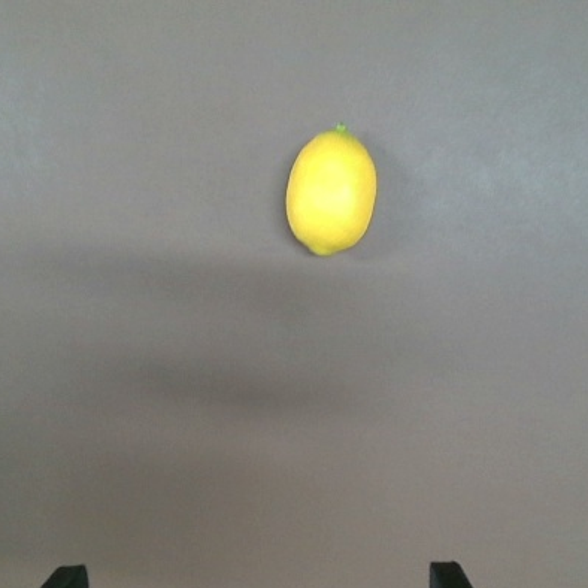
The physical width of the lemon at 330,191 comes out to 2.5 inches.
The span of the lemon at 330,191 along its longest direction is 3.6 inches.
Relative to the camera, the lemon at 330,191 sits at a depth of 15.5 inches.
